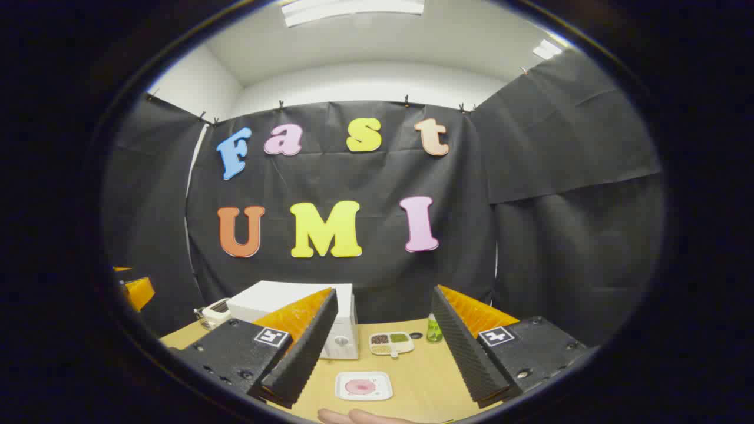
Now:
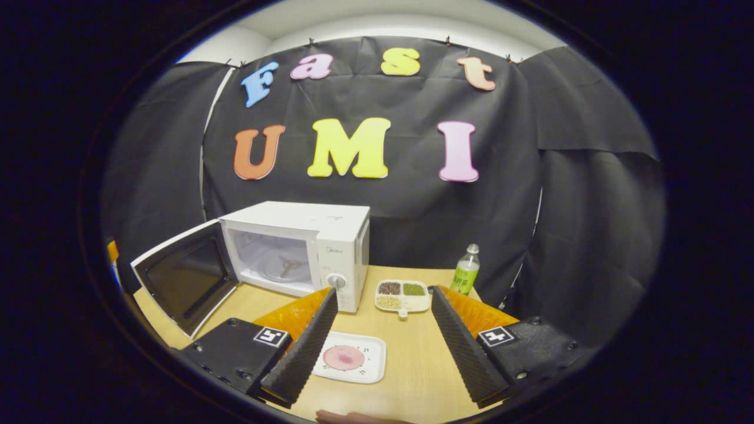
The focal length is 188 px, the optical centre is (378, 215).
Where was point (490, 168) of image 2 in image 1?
[448, 233]
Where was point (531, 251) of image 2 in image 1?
[497, 290]
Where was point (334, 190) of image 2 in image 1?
[317, 269]
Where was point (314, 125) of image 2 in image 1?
[292, 208]
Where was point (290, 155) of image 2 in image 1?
[273, 237]
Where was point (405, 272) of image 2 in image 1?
[389, 325]
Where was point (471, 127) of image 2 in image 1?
[429, 200]
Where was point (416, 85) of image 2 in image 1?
[379, 161]
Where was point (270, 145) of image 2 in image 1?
[252, 226]
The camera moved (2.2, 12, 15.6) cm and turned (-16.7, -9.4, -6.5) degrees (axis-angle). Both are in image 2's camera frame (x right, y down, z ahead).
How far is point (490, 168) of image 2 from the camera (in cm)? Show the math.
Match in image 1: (448, 233)
Lens distortion: too large to triangulate
Depth ≈ 68.3 cm
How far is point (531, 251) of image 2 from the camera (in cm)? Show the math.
Match in image 1: (497, 290)
Lens distortion: too large to triangulate
Depth ≈ 66.1 cm
